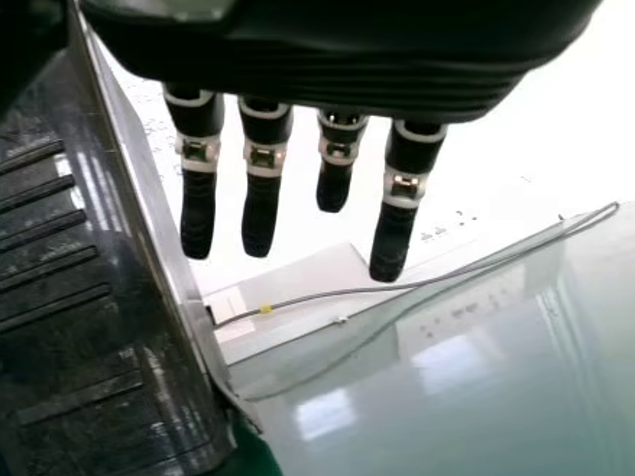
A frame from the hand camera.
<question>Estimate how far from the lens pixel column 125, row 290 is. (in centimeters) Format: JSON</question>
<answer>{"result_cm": 23.1}</answer>
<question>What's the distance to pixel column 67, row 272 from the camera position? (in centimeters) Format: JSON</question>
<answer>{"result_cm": 22.6}</answer>
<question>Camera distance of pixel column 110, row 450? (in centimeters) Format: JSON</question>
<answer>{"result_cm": 21.7}</answer>
